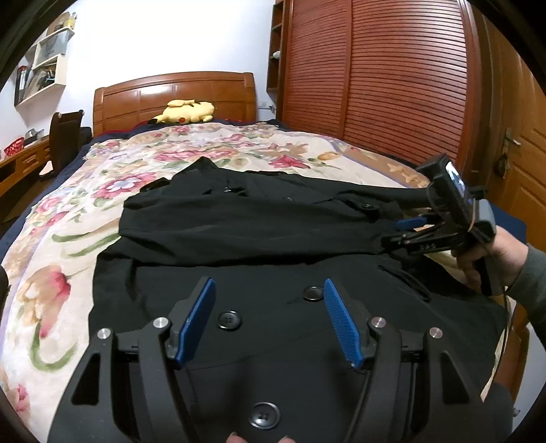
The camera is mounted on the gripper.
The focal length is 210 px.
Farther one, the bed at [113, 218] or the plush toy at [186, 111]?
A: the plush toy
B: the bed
A
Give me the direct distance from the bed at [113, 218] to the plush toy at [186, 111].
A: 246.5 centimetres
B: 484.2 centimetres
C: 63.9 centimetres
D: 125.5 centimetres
D
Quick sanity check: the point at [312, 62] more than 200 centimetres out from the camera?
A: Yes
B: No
B
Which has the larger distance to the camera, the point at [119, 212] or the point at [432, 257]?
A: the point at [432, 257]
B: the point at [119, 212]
B
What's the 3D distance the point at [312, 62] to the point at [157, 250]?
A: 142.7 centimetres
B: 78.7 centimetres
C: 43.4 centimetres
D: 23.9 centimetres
A
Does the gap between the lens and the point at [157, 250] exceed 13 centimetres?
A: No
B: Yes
B
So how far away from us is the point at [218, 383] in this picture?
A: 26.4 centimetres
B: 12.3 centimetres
B
